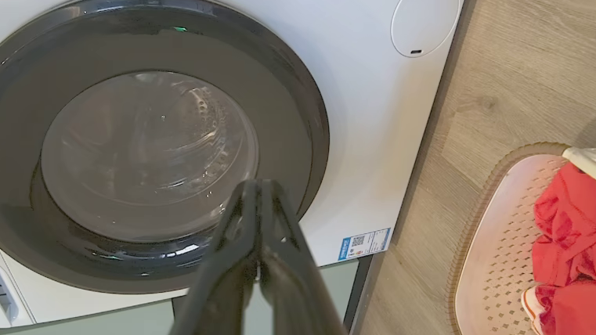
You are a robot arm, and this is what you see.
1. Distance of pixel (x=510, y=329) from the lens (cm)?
51.2 cm.
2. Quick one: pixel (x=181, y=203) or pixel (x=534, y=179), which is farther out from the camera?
Pixel (x=181, y=203).
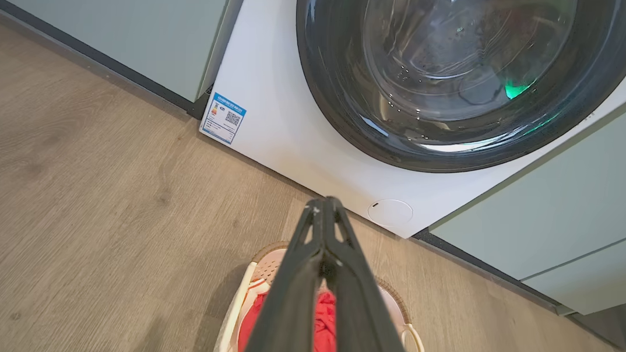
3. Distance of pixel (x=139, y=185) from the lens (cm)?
55.0 cm.
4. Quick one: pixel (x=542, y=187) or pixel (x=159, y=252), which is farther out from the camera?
Pixel (x=542, y=187).
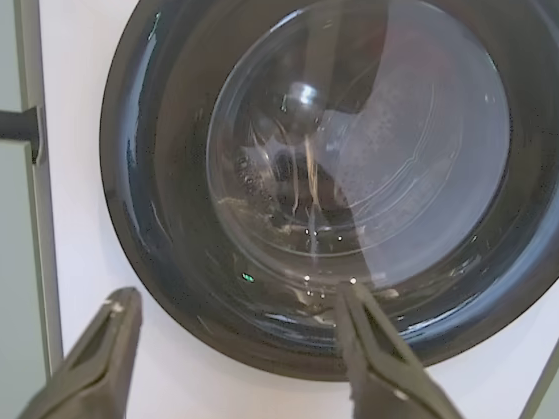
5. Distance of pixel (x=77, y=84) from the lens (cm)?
43.7 cm.
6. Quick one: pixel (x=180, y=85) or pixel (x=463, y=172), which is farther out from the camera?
Pixel (x=463, y=172).
